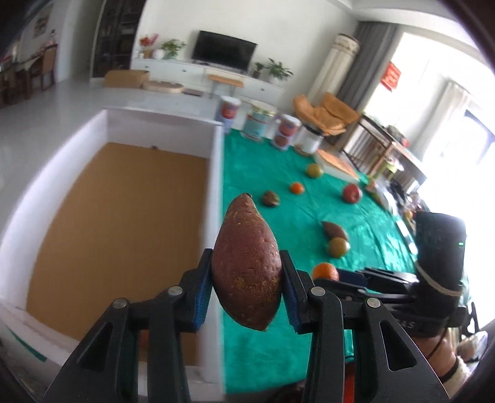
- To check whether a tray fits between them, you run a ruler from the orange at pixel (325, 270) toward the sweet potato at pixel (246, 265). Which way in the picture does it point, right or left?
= left
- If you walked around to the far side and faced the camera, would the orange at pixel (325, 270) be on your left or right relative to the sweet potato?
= left
